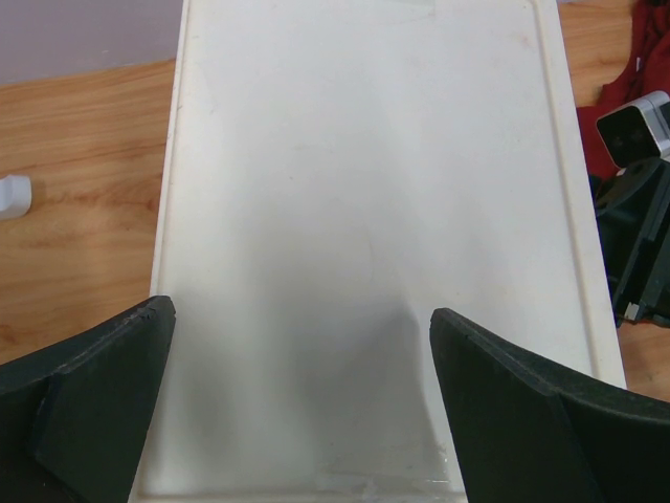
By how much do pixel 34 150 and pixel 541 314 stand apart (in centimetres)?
43.3

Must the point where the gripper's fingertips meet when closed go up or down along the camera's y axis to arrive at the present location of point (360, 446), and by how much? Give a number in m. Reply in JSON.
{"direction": "down", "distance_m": 0.042}

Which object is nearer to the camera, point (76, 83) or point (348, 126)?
point (348, 126)

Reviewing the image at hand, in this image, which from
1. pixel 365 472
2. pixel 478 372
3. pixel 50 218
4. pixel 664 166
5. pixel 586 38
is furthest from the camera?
pixel 586 38

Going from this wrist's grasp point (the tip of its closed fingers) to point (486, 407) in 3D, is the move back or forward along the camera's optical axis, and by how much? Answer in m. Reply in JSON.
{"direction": "back", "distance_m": 0.043}

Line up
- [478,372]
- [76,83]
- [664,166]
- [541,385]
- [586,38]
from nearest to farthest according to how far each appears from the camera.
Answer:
1. [541,385]
2. [478,372]
3. [664,166]
4. [76,83]
5. [586,38]

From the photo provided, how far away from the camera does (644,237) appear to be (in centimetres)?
27.7

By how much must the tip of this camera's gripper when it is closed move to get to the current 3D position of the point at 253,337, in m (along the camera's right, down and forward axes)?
(-0.016, 0.009, 0.001)

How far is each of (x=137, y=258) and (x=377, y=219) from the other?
0.940ft

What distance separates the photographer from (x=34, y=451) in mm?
69

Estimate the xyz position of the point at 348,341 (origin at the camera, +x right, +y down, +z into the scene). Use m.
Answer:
(0.004, 0.031, 0.154)

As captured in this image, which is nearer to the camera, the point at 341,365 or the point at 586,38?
the point at 341,365

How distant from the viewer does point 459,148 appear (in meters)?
0.183

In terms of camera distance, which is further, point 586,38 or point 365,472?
point 586,38

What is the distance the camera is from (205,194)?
16.2 cm

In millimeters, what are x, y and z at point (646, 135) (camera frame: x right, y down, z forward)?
(206, -77, 314)

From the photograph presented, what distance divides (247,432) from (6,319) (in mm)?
321

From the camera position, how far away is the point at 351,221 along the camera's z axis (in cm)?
16.7

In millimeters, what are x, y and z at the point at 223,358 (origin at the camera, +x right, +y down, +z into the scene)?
(-37, 35, 146)

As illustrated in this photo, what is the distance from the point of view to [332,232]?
16.5cm

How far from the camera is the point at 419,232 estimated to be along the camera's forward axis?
17.0 cm

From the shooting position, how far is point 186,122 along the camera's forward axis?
0.553 feet

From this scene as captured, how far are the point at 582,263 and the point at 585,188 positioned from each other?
0.033 meters

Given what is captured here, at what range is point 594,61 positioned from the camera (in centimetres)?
54.0

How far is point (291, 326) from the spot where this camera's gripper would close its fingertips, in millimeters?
8

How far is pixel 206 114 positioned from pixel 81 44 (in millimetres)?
319

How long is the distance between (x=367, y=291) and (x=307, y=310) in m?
0.023
